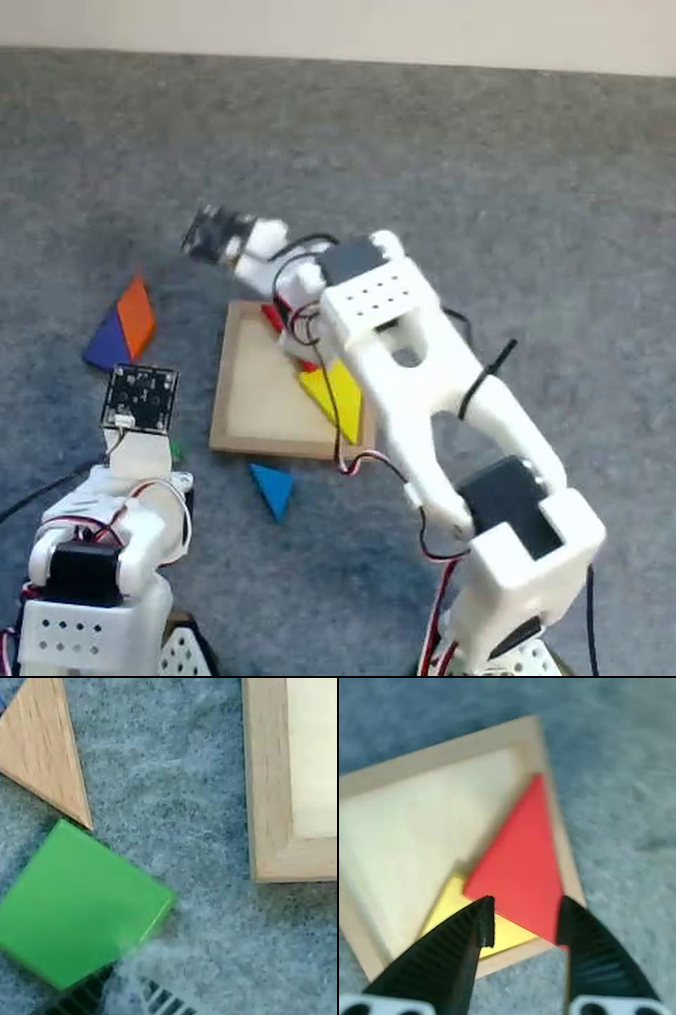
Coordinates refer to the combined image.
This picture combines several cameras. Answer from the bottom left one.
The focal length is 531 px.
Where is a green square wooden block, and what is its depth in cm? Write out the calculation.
Pixel: (77, 902)
Edge pixels: (35, 974), (120, 856)
Size in the image = √((120 − 35)² + (974 − 856)²) = 145 px
Real size ≈ 3.5 cm
Depth = focal length × real size ÷ size in the image = 531 × 3.5 ÷ 145 = 12.8 cm
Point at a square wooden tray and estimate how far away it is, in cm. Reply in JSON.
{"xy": [269, 757], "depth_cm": 13.0}
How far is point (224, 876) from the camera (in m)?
0.14
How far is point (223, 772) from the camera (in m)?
0.14
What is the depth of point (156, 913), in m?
0.13
